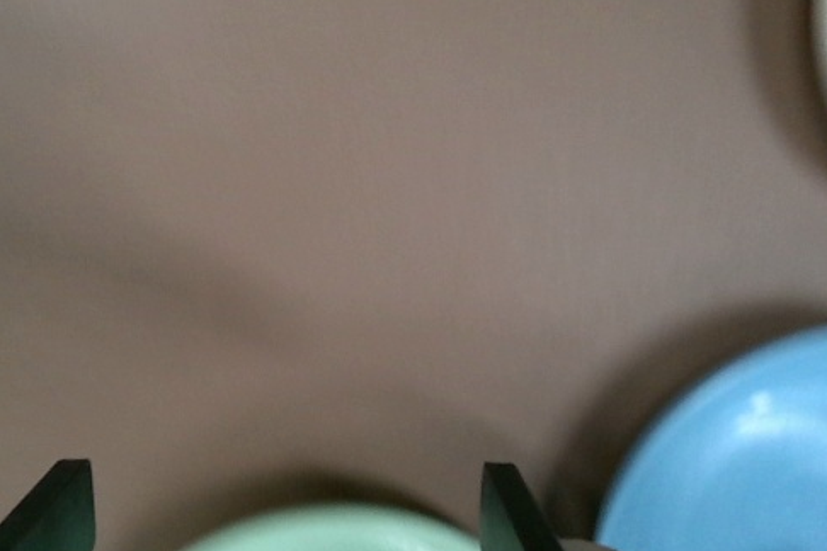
Which half of the picture would contain the part of the blue plate at (744,488), left or right, after a flip that keeps the left and right edges where they are?
A: left
B: right
=> B
If the hand sits mid-frame, which side of it, left or right, has more room to spare because of the blue plate at (744,488)?
A: right
B: left
=> B
